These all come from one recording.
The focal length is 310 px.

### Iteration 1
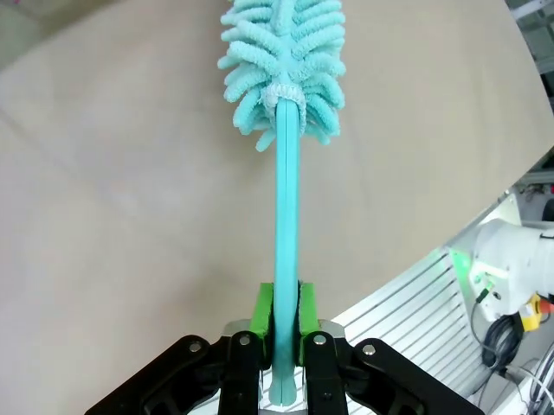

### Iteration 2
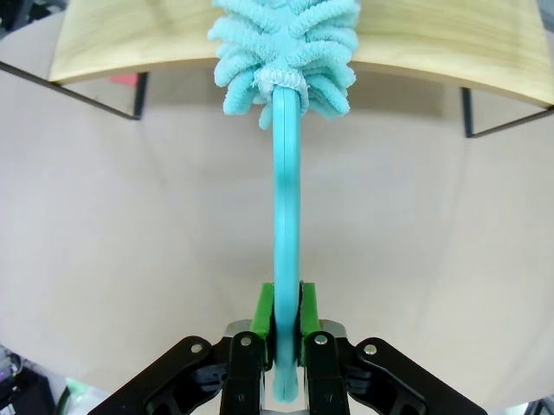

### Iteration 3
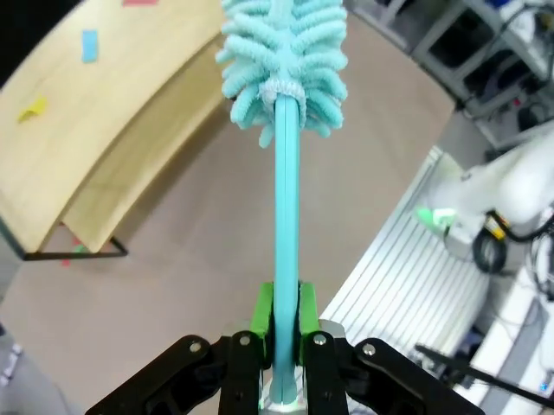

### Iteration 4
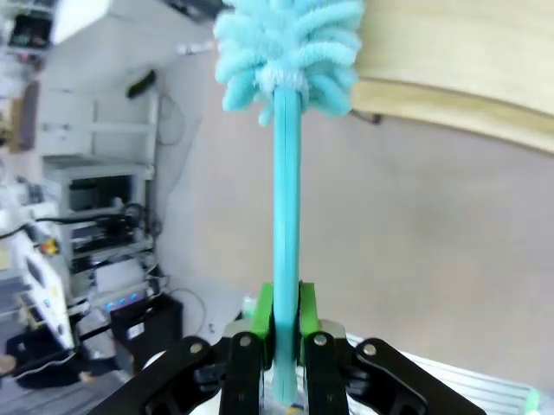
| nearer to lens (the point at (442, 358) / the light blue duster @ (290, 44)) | the light blue duster @ (290, 44) |
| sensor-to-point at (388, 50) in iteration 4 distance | 16.7 centimeters |
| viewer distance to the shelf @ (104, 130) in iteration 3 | 28.1 centimeters |
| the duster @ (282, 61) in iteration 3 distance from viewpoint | 11.7 centimeters |
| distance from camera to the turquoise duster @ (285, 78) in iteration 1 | 12.8 centimeters |
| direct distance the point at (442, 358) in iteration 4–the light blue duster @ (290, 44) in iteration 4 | 58.9 centimeters |
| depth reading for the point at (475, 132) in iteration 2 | 32.0 centimeters |
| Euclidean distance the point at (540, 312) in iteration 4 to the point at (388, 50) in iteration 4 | 52.2 centimeters |
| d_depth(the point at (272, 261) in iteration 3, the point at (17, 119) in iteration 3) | 36.9 centimeters |
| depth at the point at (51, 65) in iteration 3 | 27.6 centimeters |
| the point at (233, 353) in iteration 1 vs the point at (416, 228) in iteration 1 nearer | the point at (233, 353) in iteration 1 |
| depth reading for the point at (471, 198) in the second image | 32.6 centimeters |
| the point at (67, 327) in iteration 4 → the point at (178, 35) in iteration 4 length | 204.3 centimeters |
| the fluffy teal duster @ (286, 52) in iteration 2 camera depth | 11.9 centimeters |
